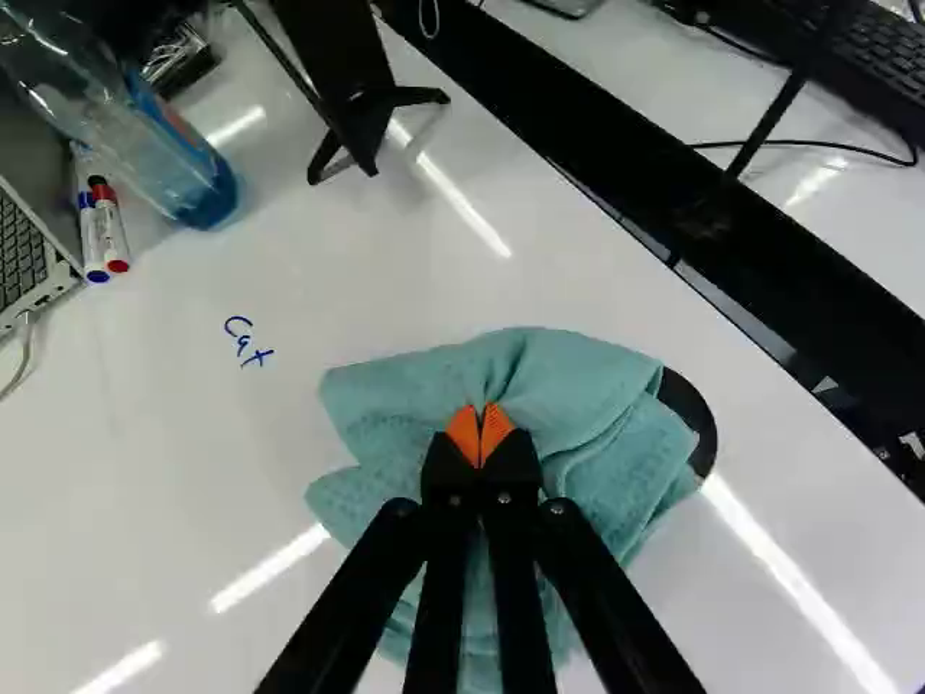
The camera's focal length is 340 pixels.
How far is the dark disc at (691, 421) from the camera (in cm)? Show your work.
True span ≈ 6.4 cm
Opposite edges: (666, 367), (713, 466)
Apparent span = √((713 − 666)² + (466 − 367)²) = 110 px
Distance from the camera = focal length × true span ÷ apparent span = 340 × 6.4 ÷ 110 = 19.8 cm
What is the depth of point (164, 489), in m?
0.243
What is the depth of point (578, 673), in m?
0.177
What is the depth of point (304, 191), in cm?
31.8
